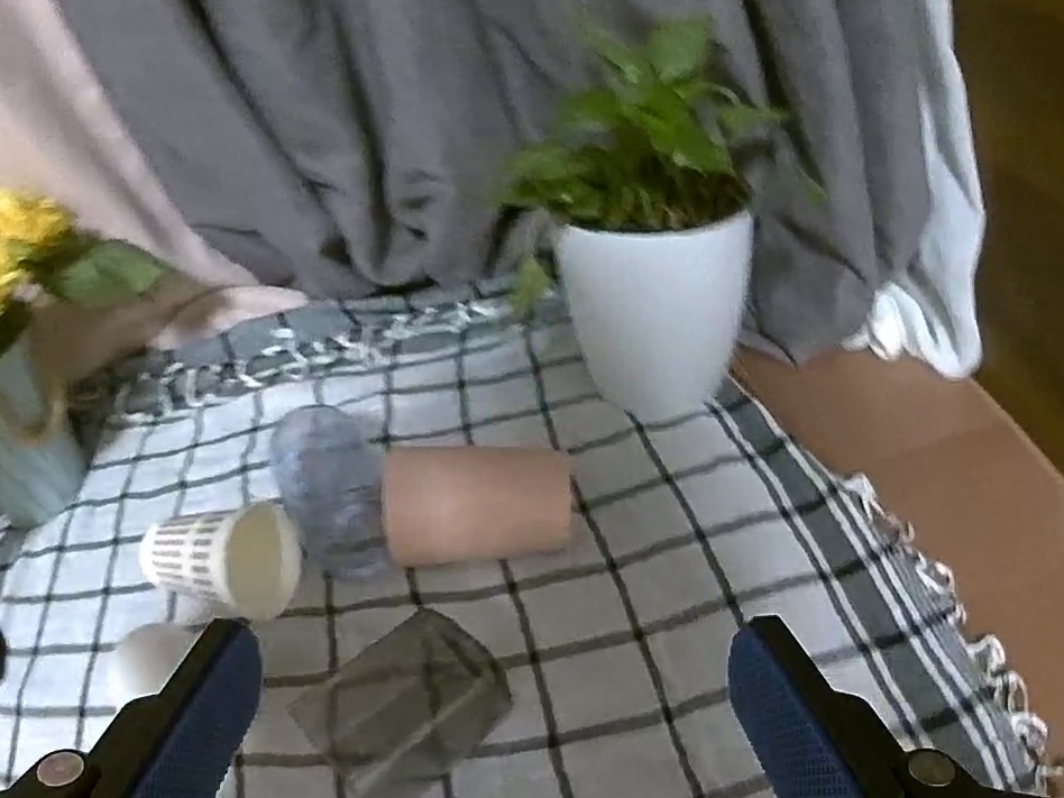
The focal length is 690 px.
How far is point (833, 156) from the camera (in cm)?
40.7
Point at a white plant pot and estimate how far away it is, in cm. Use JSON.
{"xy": [654, 299], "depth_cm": 42.7}
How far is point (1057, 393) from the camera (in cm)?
37.9
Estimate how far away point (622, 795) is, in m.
0.298
